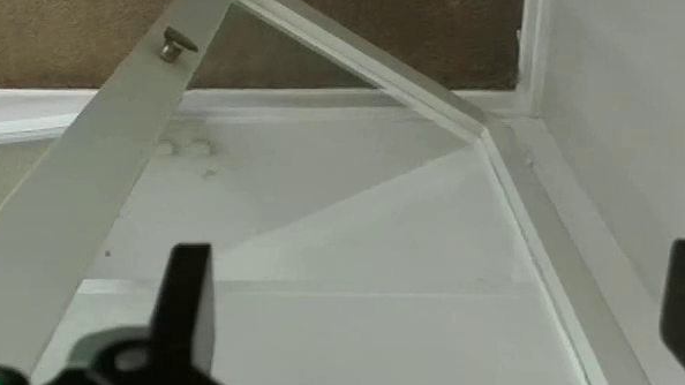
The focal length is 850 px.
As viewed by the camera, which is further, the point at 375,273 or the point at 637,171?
the point at 375,273

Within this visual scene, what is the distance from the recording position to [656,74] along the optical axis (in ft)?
2.655

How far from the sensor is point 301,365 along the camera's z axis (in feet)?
2.635

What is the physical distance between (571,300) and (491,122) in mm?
451

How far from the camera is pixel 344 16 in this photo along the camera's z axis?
1273mm

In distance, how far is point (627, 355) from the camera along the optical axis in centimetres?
72.3

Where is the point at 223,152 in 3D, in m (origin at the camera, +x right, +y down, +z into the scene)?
(-0.175, -0.058, 1.220)

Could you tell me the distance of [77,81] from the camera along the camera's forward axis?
1301mm

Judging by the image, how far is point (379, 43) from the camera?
4.225 ft

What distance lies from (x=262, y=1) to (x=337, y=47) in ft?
0.380

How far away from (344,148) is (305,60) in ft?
0.521

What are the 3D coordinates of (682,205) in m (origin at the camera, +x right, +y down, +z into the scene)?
(0.293, 0.011, 0.757)

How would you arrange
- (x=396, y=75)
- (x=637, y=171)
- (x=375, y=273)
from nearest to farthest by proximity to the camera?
(x=637, y=171) → (x=375, y=273) → (x=396, y=75)

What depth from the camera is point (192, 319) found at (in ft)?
0.415

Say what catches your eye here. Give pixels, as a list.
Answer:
- door (27,239)
- small knob (177,44)

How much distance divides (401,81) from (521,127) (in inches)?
7.67

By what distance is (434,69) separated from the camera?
1.309 meters
